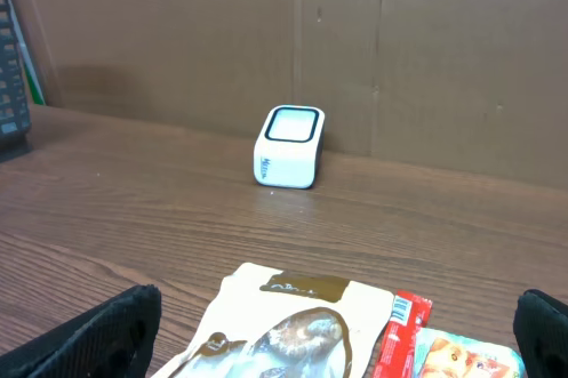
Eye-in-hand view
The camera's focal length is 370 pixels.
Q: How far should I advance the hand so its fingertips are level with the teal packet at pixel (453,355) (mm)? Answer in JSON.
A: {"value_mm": 95}
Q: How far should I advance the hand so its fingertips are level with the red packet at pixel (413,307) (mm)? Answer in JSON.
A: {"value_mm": 176}
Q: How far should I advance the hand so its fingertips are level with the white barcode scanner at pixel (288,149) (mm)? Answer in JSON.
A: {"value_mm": 410}
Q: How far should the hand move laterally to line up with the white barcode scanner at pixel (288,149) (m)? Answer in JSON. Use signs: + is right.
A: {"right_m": -0.074}
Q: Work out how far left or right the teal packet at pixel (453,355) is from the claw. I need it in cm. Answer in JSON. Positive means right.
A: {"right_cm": 7.2}
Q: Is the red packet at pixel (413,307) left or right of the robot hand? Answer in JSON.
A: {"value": "right"}
